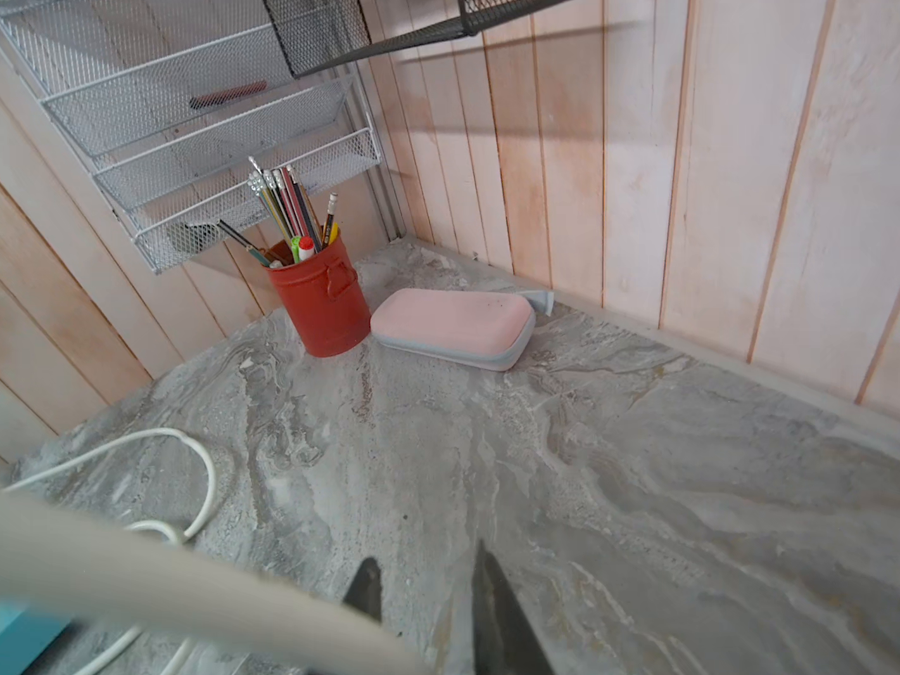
> 1.2 in wide hole, the pink case at [454, 326] pass or not
No
> Compute the depth of the pink case at [454, 326] in camera coordinates. Measure in inches. Digits only.
16.4
